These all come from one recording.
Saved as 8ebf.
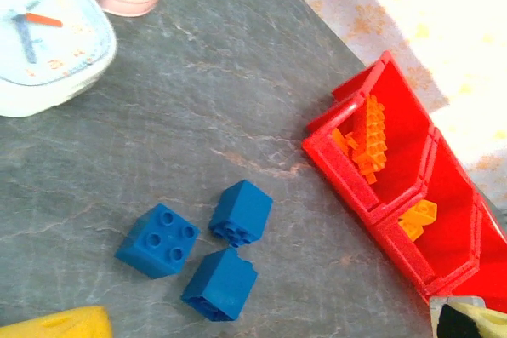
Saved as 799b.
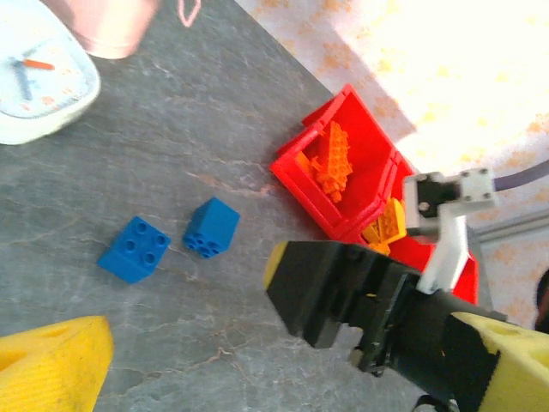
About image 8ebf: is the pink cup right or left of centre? left
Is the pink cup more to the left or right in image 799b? left
